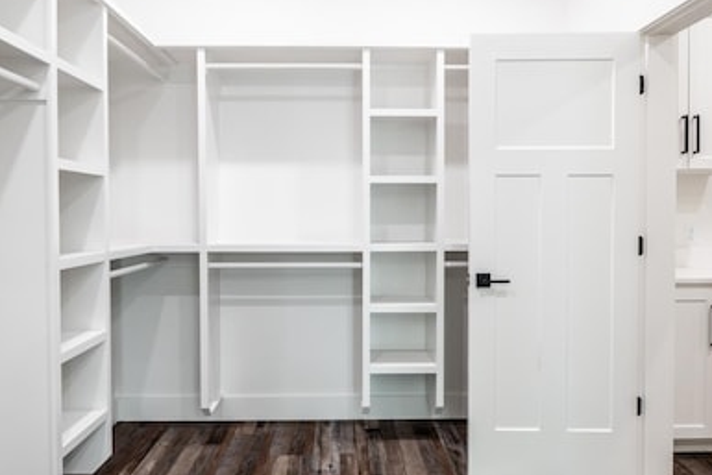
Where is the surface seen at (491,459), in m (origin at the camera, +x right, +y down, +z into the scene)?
(0.62, 1.03, 2.62)

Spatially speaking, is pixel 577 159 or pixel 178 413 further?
pixel 178 413

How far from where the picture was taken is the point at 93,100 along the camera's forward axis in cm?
248

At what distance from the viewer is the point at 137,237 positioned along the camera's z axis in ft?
11.1

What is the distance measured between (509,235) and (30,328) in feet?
6.51

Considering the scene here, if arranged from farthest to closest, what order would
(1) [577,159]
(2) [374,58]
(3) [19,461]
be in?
(2) [374,58] > (1) [577,159] > (3) [19,461]

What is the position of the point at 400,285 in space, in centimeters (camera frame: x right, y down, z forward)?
(27, 29, 340)

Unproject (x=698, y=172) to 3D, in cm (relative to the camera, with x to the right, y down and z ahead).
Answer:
(188, -36, 306)

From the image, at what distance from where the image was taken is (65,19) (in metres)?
2.42

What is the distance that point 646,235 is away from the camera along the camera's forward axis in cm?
255

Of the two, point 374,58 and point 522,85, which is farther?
point 374,58

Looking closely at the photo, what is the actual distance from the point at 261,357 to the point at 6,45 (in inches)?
86.3

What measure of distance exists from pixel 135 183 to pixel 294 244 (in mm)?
1111

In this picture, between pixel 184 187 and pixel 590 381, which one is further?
pixel 184 187

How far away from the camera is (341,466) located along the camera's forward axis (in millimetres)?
2776

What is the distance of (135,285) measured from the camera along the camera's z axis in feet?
11.0

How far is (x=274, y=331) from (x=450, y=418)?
1.19m

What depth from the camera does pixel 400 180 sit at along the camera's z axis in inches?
116

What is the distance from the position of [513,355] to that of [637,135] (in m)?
1.15

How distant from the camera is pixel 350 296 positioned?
3.40 metres

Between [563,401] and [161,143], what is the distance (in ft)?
8.58

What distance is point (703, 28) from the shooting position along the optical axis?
2.90 meters

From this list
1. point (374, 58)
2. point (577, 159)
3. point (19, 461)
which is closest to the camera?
point (19, 461)
